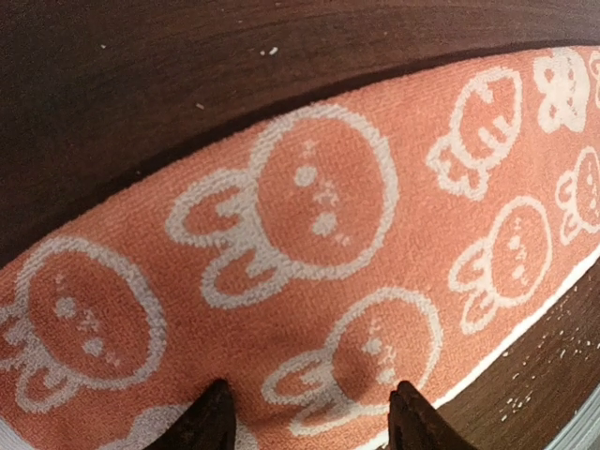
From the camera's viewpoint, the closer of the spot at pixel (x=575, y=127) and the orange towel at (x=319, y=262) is the orange towel at (x=319, y=262).
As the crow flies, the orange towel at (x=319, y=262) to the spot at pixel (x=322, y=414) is two inches.
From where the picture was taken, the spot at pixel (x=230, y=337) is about three inches away.
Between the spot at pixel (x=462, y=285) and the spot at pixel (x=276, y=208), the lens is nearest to the spot at pixel (x=276, y=208).
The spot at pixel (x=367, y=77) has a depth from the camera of four inches.
